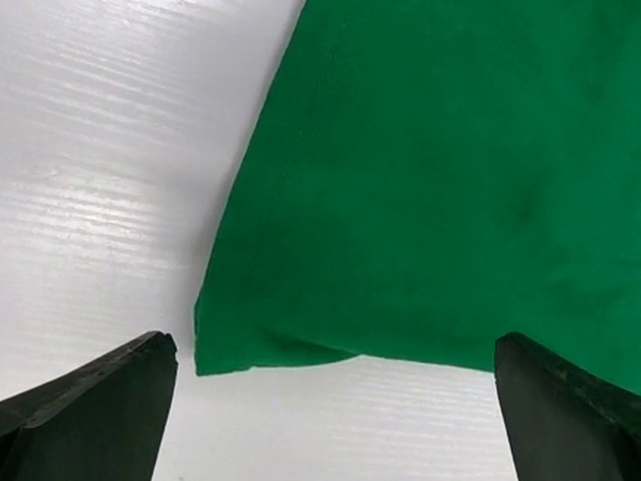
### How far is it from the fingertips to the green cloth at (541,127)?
4.6 inches

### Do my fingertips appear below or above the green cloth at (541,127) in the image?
below

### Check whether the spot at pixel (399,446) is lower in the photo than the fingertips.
yes

